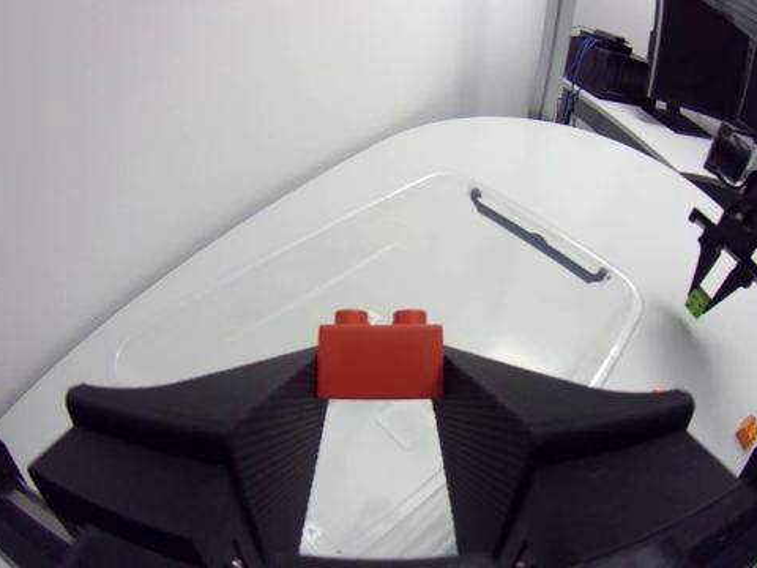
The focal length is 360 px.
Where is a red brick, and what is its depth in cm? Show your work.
Location: (380, 351)
Edges: (317, 355), (443, 355)
Size in the image = 443 - 317 = 126 px
True size ≈ 3.3 cm
Distance from the camera = focal length × true size / size in the image = 360 × 3.3 / 126 = 9.4 cm
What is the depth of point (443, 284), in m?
0.424
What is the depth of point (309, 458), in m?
0.079
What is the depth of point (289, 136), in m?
0.537
